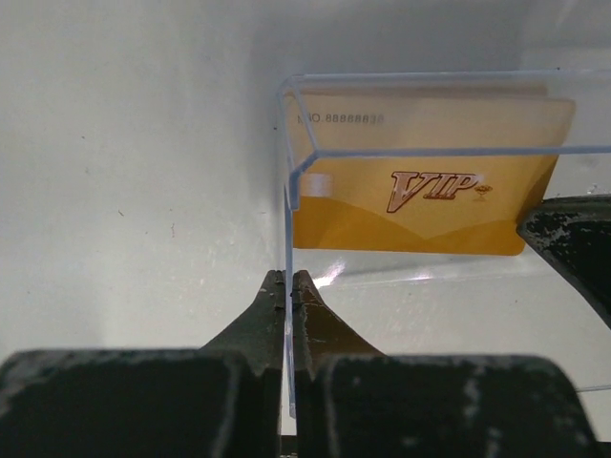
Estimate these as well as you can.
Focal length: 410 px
how far the spot at (174,296) from the spot at (136,100)
Answer in inches.
roughly 3 inches
Camera distance of the spot at (174,296) (inches)?
roughly 7 inches
I'd like the distance from the camera to the spot at (360,167). Answer in inches.
roughly 5 inches
How do the spot at (136,100) and the spot at (278,261) compare, which is closer to the camera?
the spot at (136,100)
